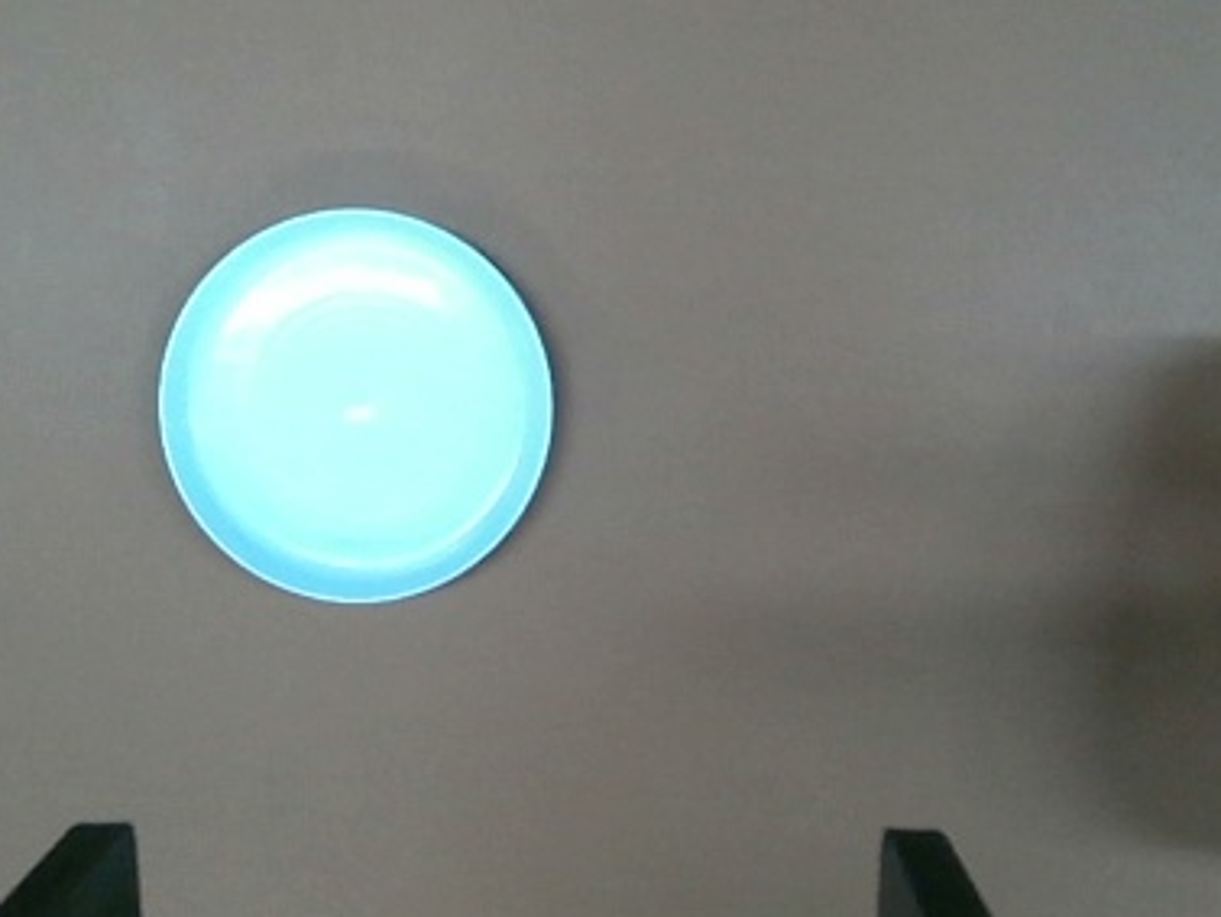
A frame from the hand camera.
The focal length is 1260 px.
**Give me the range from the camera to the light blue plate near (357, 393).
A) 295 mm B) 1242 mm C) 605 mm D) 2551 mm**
C

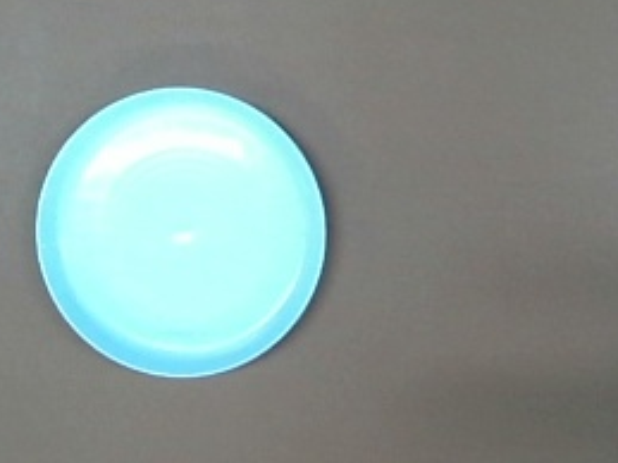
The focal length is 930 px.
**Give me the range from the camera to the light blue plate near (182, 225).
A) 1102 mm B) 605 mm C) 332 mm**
B

